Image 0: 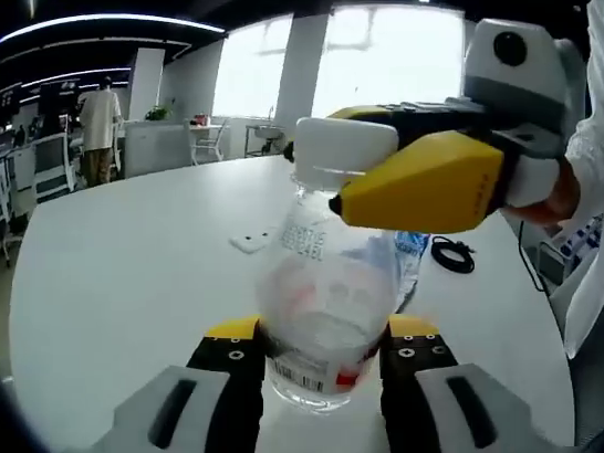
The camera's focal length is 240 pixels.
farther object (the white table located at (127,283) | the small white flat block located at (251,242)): The small white flat block.
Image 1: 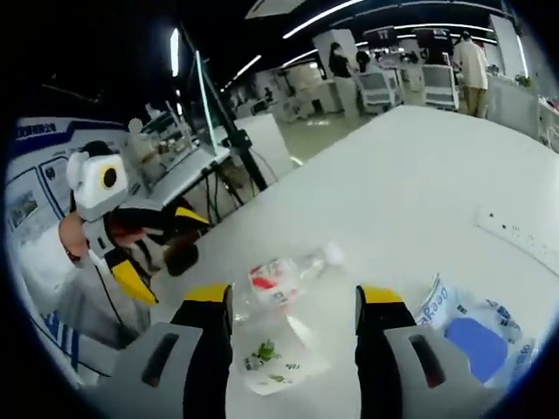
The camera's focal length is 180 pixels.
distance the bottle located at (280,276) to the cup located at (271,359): 9.8 cm.
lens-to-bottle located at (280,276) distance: 20.1 cm.
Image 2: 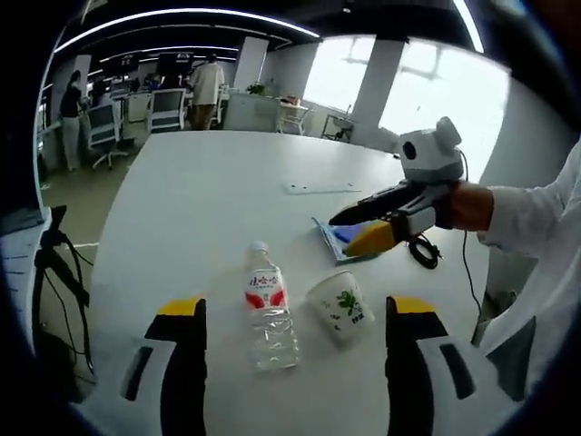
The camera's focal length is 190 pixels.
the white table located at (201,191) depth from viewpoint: 40.5 cm.
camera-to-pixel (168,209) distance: 32.9 cm.
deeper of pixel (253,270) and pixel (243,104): Pixel (243,104).
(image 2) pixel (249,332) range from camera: 20.1 cm.
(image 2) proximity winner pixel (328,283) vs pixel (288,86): Pixel (328,283).
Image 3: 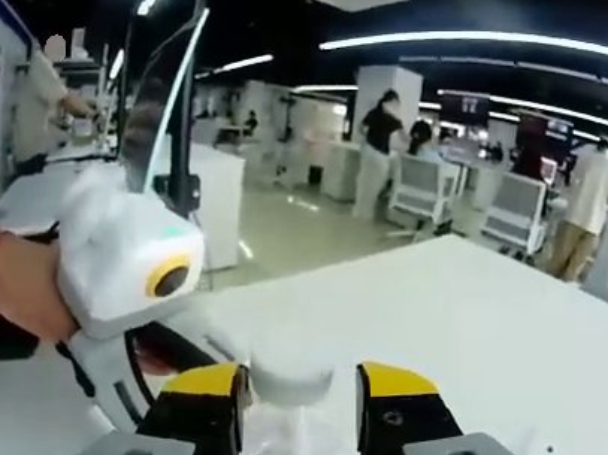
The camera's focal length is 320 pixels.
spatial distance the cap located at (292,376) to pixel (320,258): 231.3 cm.
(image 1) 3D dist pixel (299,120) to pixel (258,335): 454.3 cm.
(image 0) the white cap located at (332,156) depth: 6.5 cm.
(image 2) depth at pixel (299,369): 17.6 cm.
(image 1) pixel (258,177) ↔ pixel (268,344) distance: 52.7 cm.
